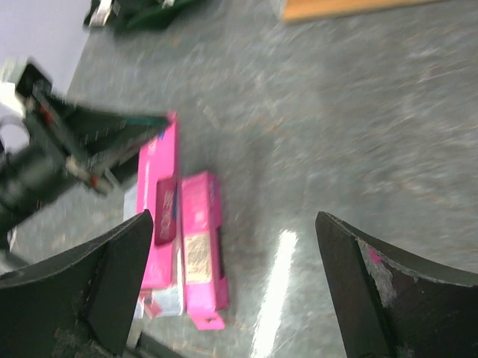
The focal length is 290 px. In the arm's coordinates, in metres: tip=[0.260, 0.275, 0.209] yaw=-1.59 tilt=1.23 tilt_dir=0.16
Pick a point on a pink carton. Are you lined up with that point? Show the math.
Pink carton: at (206, 292)
Spot straight below the gripper: (316, 248)
Offset right in the image ~ -0.116 m
Offset up in the image ~ -0.044 m
Image right, in the arm's axes = (cos(yaw), sin(yaw)) = (cos(-1.59), sin(-1.59)) = (-0.019, -1.000)
Image up, in the arm's axes = (-sin(yaw), cos(yaw)) = (1.000, -0.019)
Move = offset right * image right + offset up * image up = -0.116 * (-0.019, -1.000) + (-0.044) * (1.000, -0.019) = (-0.042, 0.117) m
Goal = tip + move = (0.260, 0.275) + (-0.042, 0.117) = (0.218, 0.392) m
Length of the move = sqrt((-0.042)**2 + 0.117**2) = 0.124 m
Lined up (within 0.02 m)? 0.124 >= 0.02, so no
